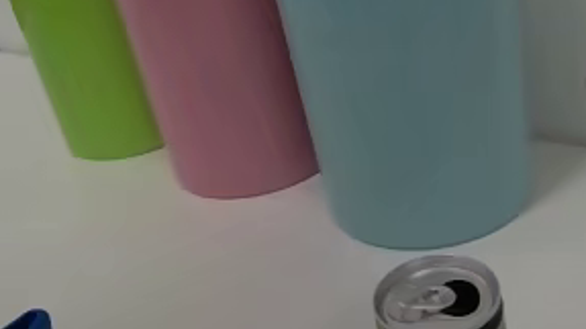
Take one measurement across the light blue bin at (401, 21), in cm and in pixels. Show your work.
True span: about 14.4 cm
Opposite edges: (297, 72), (519, 43)
Apparent span = sqrt((519 - 297)^2 + (72 - 43)^2) = 224 px
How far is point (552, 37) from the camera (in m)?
0.591
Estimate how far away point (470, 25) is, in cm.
47.5
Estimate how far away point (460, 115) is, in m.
0.496
